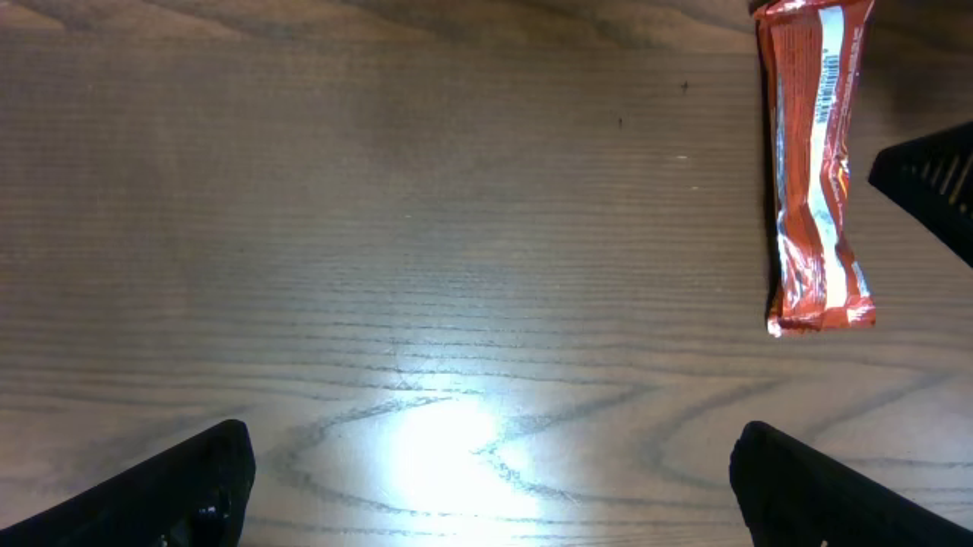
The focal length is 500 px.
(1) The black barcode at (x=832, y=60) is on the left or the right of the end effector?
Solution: Right.
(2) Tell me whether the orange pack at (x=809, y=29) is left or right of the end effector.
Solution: Right.
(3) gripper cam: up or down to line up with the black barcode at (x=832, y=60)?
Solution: Up.
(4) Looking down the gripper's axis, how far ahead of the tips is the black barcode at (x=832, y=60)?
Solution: Approx. 0.197 metres.
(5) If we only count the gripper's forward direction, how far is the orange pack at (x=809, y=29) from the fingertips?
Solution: Approx. 0.202 metres.
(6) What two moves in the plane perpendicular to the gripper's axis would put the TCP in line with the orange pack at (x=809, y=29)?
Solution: Right by 0.159 metres; up by 0.075 metres.
